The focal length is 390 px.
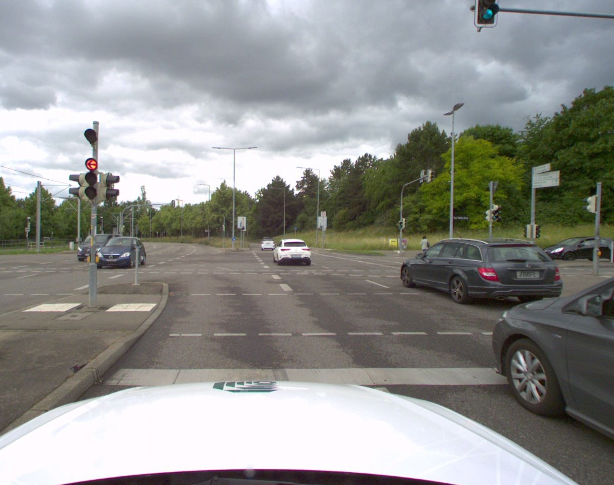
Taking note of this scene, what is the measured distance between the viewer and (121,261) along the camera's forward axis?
18.2 m

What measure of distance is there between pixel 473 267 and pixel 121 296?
26.1 ft

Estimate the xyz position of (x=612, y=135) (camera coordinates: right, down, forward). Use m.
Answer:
(31.92, -11.45, 47.87)

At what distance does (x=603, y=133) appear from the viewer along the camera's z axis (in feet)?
160

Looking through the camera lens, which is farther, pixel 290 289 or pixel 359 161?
pixel 359 161

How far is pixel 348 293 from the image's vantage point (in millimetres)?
10496

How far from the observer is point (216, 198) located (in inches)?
2444

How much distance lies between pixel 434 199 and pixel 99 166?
157 ft

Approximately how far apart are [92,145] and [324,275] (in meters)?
9.77

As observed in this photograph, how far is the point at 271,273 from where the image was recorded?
627 inches

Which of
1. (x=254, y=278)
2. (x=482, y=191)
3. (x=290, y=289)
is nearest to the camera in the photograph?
(x=290, y=289)

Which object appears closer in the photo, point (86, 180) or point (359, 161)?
point (86, 180)

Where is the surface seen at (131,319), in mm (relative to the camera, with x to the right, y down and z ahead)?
(-3193, 1385, 6571)

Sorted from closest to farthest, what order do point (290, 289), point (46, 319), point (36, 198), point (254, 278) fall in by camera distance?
point (46, 319) < point (290, 289) < point (254, 278) < point (36, 198)

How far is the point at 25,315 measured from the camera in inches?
257

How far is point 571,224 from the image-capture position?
48.3m

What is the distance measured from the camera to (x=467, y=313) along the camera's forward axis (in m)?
8.15

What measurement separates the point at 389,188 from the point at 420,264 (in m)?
51.1

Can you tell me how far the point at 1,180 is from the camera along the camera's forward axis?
55888 millimetres

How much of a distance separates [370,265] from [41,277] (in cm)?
1562

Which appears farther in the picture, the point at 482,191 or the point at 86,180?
the point at 482,191

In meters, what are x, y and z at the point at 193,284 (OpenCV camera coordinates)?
(-3.62, 1.31, 11.76)

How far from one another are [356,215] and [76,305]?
224ft
